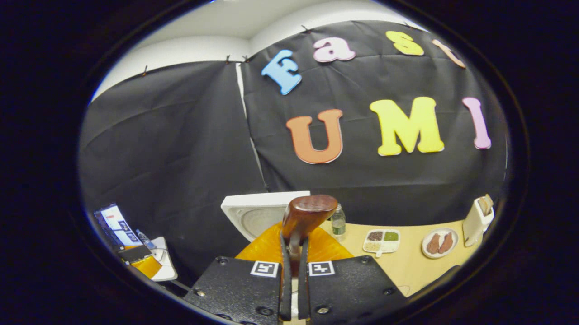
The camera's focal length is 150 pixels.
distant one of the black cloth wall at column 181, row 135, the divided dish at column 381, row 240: black cloth wall
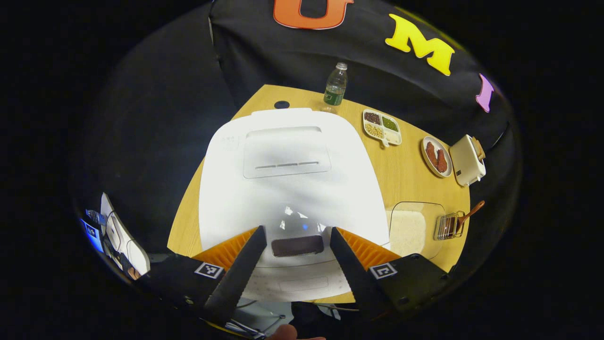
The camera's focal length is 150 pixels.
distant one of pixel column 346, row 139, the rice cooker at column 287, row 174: pixel column 346, row 139
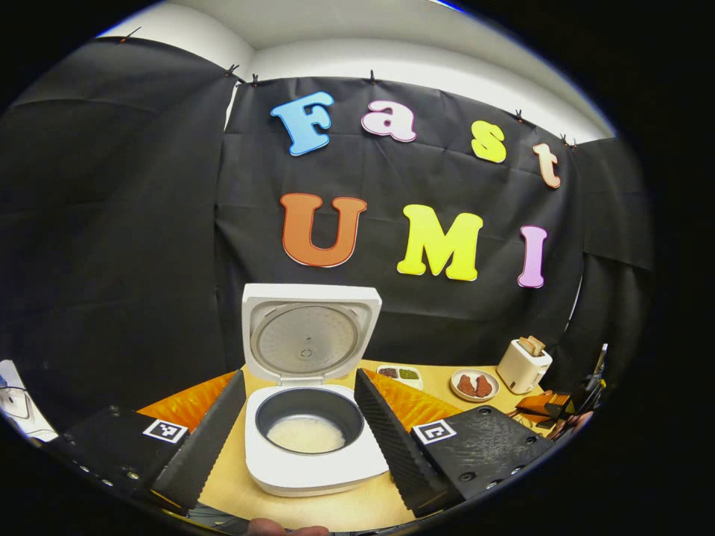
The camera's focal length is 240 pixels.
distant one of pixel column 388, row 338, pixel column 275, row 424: pixel column 388, row 338
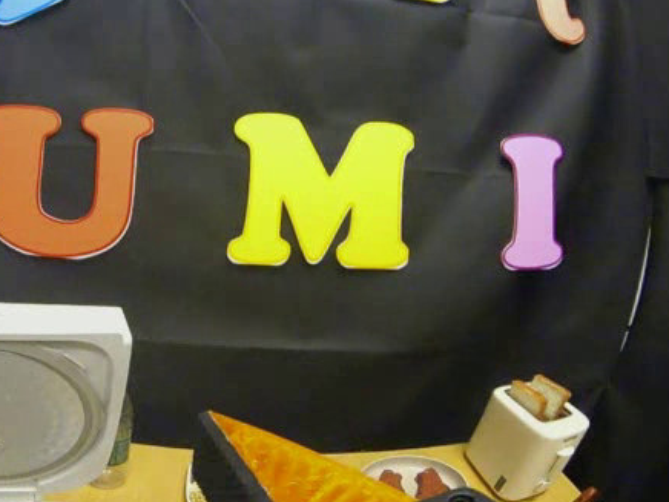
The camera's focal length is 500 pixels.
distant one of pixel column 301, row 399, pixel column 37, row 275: pixel column 301, row 399
